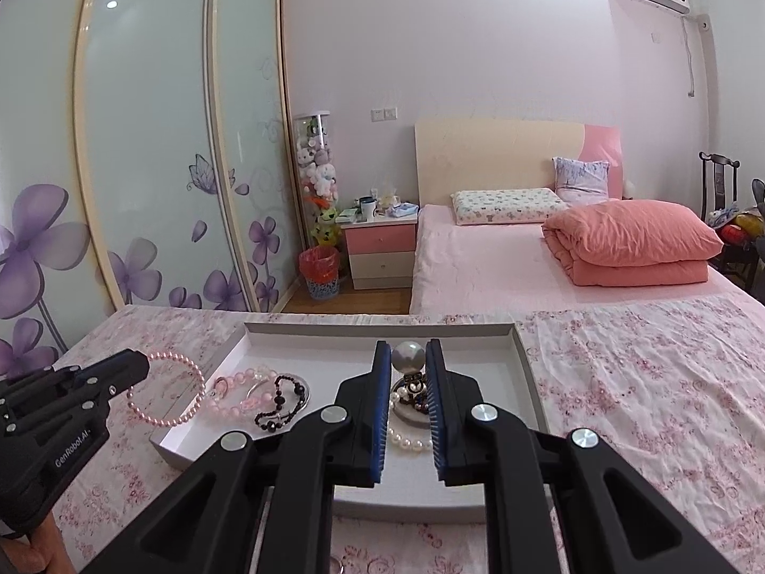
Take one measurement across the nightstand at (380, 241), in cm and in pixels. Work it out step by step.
True size: about 46.3 cm
Opposite edges: (379, 215), (383, 287)
Size in pixels = sqrt((383 - 379)^2 + (287 - 215)^2) = 72 px
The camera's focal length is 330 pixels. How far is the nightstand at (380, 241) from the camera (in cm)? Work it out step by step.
Distance = focal length * true size / size in pixels = 330 * 46.3 / 72 = 212.2 cm
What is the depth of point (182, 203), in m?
1.128
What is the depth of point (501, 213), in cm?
171.4
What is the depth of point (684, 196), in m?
2.033
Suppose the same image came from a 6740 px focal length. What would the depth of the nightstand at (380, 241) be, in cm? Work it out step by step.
Distance = focal length * true size / size in pixels = 6740 * 46.3 / 72 = 4334.2 cm
